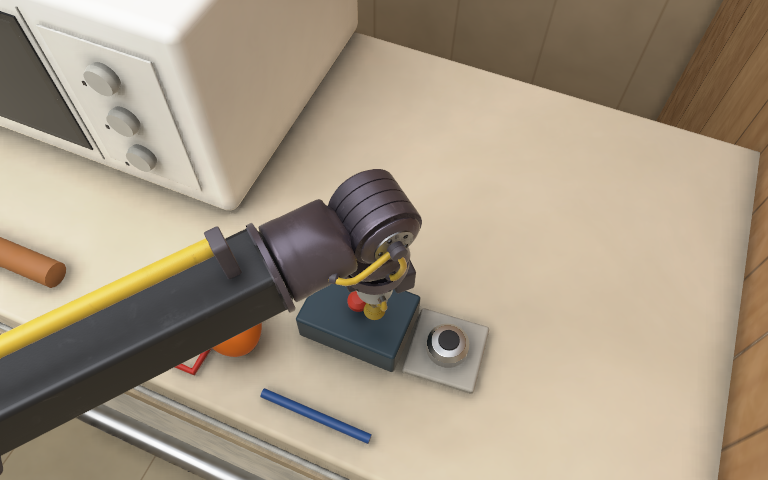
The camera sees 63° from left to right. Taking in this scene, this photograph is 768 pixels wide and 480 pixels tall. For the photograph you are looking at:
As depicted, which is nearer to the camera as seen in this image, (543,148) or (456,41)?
(543,148)

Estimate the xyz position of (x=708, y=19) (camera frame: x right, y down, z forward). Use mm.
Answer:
(918, -624, 1764)

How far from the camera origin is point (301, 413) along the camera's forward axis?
731 mm

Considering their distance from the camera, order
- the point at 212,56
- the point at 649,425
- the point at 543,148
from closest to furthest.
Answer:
1. the point at 212,56
2. the point at 649,425
3. the point at 543,148

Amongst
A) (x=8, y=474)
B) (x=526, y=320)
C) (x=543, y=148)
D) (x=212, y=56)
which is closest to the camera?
(x=212, y=56)

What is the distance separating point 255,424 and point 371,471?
14.7 cm

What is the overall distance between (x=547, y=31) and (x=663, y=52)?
356 mm

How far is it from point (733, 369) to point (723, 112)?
2.289ft

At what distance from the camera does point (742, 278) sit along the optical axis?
844mm

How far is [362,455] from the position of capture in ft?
2.35

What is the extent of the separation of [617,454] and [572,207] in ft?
1.14

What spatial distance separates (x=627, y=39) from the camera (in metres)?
1.91

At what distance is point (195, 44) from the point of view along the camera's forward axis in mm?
653

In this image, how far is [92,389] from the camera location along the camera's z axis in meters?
0.48

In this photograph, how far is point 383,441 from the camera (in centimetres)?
72.5

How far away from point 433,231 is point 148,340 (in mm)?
483

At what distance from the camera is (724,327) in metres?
0.81

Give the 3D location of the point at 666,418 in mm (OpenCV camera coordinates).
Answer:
(336, 213, 743)

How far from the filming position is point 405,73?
1.04 m

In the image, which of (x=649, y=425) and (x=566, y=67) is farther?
(x=566, y=67)

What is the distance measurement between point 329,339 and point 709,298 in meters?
0.51

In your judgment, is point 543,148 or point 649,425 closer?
point 649,425

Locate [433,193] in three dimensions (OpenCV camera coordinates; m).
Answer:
(0.072, -0.068, 0.912)
